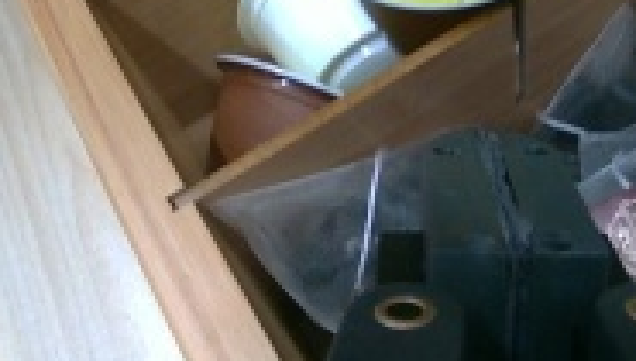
What's the range from the camera to point (297, 204) (cm)? Roughly is fine. Just the number. Answer: 13
Is the distance from the camera to point (115, 187) greater than the distance to point (575, 266)? Answer: yes
What is the distance between the camera and point (397, 173) (cm)? Roughly is fine. Just the number. Answer: 14
Roughly how far is point (465, 115) from point (599, 170) in the actual scene (cm)? Roughly is fine. Just the number. Answer: 3
Is point (465, 115) more distant from the camera than 30cm? Answer: no
Give me the depth of point (180, 214). Report lengths in cm. Roughly is fine. Just the number. Answer: 13
